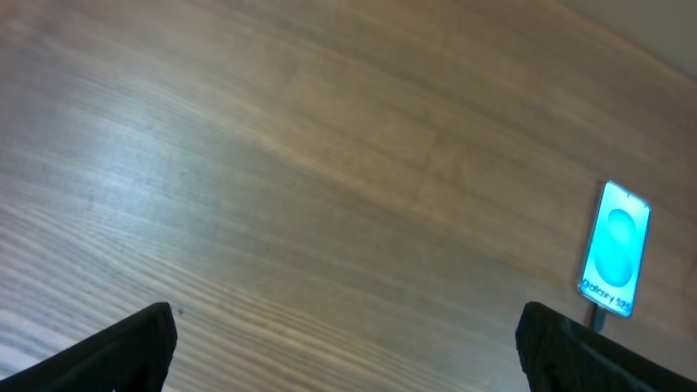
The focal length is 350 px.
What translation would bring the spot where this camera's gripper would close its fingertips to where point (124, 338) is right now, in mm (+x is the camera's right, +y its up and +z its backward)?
(-46, 4, 21)

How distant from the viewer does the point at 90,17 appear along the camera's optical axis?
320 mm

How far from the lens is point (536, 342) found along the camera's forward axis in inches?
3.42

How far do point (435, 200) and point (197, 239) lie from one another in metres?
0.228

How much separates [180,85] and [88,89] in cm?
7.4

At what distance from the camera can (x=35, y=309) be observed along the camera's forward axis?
0.258 meters

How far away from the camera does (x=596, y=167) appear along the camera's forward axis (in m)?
0.431

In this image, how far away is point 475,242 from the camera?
363 millimetres

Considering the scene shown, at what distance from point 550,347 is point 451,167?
1.020 feet

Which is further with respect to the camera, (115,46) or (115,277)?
(115,46)

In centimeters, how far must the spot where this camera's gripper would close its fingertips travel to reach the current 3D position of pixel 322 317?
22.4

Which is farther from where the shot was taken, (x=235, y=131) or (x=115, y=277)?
(x=235, y=131)

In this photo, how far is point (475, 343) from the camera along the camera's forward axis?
33.6 cm

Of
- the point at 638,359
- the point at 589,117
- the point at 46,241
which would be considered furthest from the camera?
the point at 589,117

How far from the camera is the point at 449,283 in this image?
0.344m

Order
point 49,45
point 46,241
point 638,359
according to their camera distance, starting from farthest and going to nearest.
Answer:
point 49,45 > point 46,241 > point 638,359

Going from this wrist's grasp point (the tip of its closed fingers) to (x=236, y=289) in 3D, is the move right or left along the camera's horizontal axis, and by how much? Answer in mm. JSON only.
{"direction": "left", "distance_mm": 93}

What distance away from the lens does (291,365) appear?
29.2 centimetres

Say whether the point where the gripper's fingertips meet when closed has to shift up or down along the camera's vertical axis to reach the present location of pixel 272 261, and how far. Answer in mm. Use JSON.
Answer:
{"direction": "down", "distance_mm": 23}

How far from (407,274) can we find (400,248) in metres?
0.026

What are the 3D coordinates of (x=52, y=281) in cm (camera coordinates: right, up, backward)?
(-22.5, -6.4, -26.4)

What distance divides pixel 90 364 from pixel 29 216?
0.287 metres

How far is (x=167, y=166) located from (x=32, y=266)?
12.1 centimetres

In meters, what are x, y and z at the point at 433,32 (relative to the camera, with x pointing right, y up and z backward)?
(0.101, 0.197, -0.419)

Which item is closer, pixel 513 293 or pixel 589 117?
pixel 513 293

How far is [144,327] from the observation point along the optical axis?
3.18 inches

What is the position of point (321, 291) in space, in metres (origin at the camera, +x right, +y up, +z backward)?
(-0.024, -0.083, -0.312)
